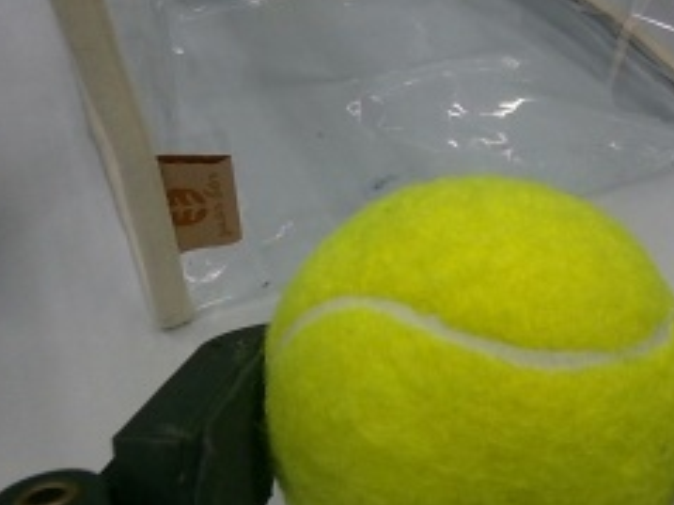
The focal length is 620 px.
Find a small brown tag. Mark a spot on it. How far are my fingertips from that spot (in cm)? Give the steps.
Where the fingertips would meet: at (470, 365), depth ~ 11.2 cm
Small brown tag: at (195, 176), depth ~ 15.3 cm
Forward = object depth - fingertip depth = 15.3 - 11.2 = 4.1 cm
Right of the fingertips ~ -6.5 cm
Down from the fingertips ~ -4.5 cm
Distance = sqrt(forward**2 + right**2 + down**2) = sqrt(4.1**2 + (-6.5)**2 + (-4.5)**2) = 8.9 cm
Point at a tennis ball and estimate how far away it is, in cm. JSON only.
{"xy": [486, 399], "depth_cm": 6.8}
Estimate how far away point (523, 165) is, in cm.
24.5
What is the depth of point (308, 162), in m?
0.238
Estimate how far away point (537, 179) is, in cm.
24.0
